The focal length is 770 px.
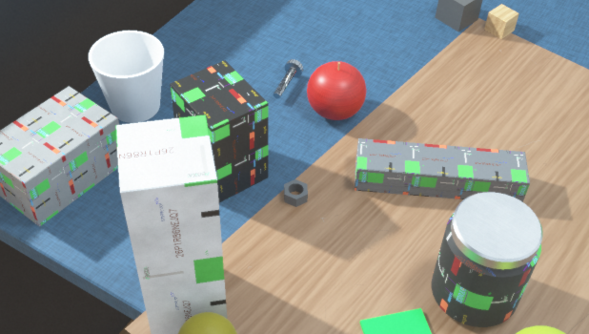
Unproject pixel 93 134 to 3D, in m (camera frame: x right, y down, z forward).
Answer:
(-0.214, -0.035, 0.821)

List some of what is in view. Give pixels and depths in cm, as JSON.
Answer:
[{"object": "box", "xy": [51, 155], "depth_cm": 79.9}, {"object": "nut", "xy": [295, 187], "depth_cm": 86.1}, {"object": "cup", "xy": [125, 60], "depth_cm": 94.3}]

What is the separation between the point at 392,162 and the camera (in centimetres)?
85.0

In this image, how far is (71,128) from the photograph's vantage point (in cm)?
82.6

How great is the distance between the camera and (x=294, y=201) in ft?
2.77

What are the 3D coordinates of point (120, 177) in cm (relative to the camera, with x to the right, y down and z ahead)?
(-13.3, 0.8, 58.8)

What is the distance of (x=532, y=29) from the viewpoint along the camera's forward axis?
1.08 meters

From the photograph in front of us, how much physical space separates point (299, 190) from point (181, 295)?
0.22m

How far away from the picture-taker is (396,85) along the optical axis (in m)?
0.99

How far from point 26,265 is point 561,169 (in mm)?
788

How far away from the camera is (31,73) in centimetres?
101.7

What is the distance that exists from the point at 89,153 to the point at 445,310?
0.41m

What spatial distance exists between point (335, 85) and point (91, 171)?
0.29m

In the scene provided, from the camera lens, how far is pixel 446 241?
2.334 ft

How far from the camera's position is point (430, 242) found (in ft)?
2.70
